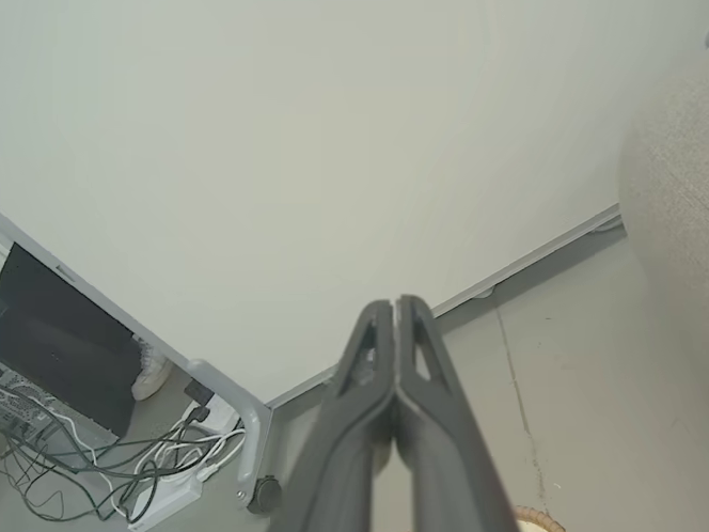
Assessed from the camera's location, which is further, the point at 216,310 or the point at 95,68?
the point at 216,310

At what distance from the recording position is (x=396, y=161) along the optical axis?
2.442 feet

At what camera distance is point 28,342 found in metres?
1.536

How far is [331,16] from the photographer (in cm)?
64.4

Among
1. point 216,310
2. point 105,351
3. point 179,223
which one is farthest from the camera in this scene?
point 105,351

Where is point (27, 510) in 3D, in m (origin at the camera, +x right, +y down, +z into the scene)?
(-1.034, 0.773, 1.691)

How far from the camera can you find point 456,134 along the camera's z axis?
721 millimetres

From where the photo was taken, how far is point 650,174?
38.5cm

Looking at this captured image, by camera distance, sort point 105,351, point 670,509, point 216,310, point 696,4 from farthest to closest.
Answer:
point 105,351 → point 216,310 → point 696,4 → point 670,509

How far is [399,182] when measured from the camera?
0.761 meters

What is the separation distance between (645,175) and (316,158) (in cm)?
45.8

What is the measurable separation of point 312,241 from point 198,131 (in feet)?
0.744

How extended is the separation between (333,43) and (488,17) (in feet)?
0.641

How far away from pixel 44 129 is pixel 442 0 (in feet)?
1.816

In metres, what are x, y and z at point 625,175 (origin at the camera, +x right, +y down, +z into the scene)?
(0.239, -0.080, 0.445)

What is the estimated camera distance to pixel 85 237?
825 mm

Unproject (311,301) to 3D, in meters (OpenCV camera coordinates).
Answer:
(-0.072, 0.061, 0.887)

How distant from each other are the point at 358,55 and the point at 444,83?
0.119m

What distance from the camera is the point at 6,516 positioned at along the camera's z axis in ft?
5.785

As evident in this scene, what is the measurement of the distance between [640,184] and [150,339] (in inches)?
32.19

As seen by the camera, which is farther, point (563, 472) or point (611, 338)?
point (611, 338)

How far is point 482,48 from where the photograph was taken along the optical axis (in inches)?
25.89
